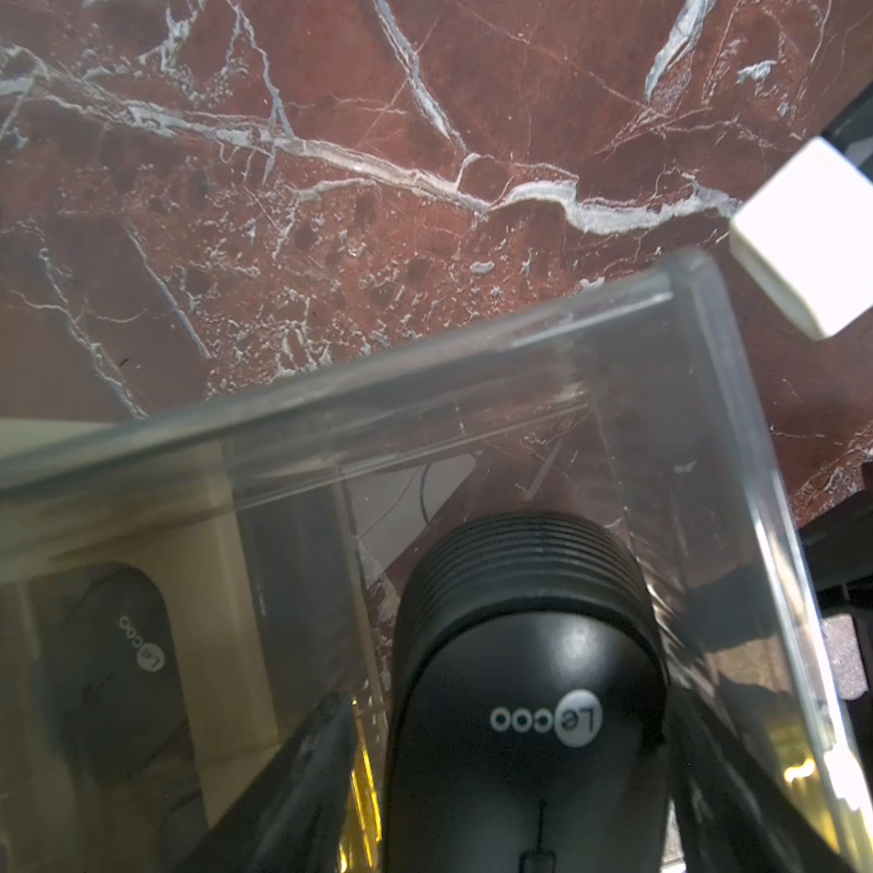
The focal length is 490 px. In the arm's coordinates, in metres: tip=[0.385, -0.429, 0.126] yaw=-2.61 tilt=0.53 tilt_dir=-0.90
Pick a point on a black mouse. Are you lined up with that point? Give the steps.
Black mouse: at (529, 668)
Spot straight below the gripper: (506, 710)
Offset right in the picture ~ 0.006 m
Offset up in the picture ~ 0.012 m
Picture right, in the arm's axes = (cos(yaw), sin(yaw)) = (cos(-2.61), sin(-2.61)) = (-0.862, -0.507)
Picture up, in the arm's axes = (-sin(yaw), cos(yaw)) = (0.507, -0.862)
Move = offset right * picture right + offset up * picture up = 0.006 * (-0.862, -0.507) + 0.012 * (0.507, -0.862) = (0.001, -0.013) m
Goal = tip + move = (0.385, -0.429) + (0.001, -0.013) = (0.386, -0.442) m
Distance to move = sqrt(0.001**2 + (-0.013)**2) = 0.013 m
Lined up (within 0.02 m)? 0.013 < 0.02, so yes
